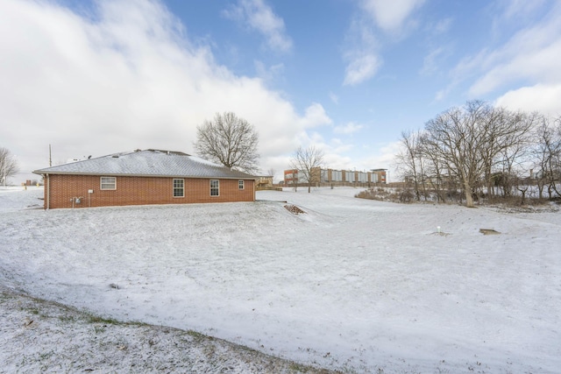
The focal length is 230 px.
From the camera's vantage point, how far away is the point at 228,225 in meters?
13.4

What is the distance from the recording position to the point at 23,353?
2527 mm

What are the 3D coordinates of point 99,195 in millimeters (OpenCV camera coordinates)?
(-11767, 570, 15250)

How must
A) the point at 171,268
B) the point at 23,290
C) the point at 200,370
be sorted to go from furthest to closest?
the point at 171,268 > the point at 23,290 > the point at 200,370

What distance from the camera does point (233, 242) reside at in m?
11.3

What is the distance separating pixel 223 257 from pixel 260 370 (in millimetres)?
6848

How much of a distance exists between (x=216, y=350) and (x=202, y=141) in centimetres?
3710

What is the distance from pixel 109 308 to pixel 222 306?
2259mm

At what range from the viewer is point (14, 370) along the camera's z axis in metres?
2.29

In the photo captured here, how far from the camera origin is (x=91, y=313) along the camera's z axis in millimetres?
4207

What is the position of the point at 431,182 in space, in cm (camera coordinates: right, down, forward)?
(1982, -57, 3075)

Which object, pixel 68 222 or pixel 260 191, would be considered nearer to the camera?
pixel 68 222

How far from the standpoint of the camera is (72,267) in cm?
742

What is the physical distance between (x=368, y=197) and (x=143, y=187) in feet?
100

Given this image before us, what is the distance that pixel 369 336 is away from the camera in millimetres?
4242

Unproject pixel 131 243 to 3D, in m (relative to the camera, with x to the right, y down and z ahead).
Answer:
(-6.32, 2.42, 9.98)

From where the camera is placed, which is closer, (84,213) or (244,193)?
(84,213)

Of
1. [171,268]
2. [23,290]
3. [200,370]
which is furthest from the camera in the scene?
[171,268]

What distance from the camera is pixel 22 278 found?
6168mm

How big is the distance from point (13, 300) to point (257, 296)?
4.42 meters

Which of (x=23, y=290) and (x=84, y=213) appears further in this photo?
(x=84, y=213)

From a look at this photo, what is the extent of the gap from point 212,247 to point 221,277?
356 cm

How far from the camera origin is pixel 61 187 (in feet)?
46.8
